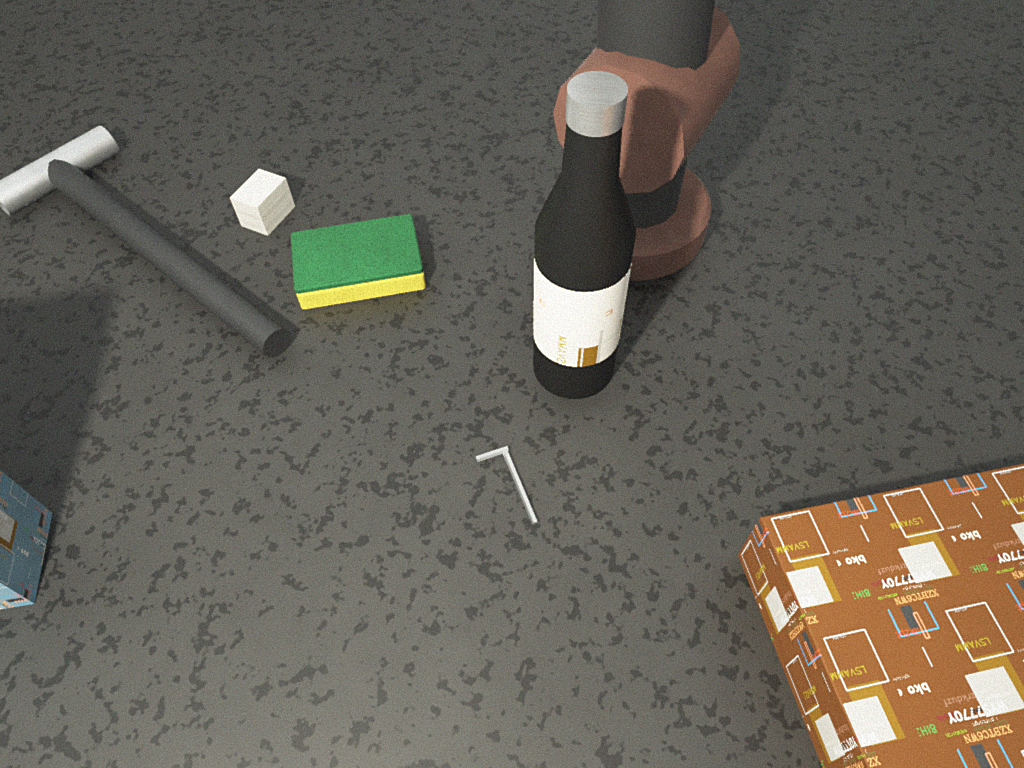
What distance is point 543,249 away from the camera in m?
0.439

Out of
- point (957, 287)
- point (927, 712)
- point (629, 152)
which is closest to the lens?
point (927, 712)

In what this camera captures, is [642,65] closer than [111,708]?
No

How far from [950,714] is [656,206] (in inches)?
14.87

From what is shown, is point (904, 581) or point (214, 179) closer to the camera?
point (904, 581)

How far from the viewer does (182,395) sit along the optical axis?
55.1 centimetres

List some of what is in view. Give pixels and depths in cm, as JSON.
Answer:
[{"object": "hex key", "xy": [515, 478], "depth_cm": 50.4}, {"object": "sponge", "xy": [356, 261], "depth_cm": 59.1}]

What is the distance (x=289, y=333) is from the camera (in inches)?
22.27

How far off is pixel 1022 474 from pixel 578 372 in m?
0.270

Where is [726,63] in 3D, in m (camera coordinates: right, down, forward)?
(0.147, -0.220, 0.517)

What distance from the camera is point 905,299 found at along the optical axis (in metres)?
0.592

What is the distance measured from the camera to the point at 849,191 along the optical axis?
0.664 metres

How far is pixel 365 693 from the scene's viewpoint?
431mm

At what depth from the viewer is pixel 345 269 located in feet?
1.923

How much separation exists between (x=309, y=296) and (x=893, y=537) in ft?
1.416

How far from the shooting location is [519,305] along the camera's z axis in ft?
1.953

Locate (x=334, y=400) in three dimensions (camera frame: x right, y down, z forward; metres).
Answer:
(-0.129, 0.012, 0.547)

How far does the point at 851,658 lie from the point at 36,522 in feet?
1.594
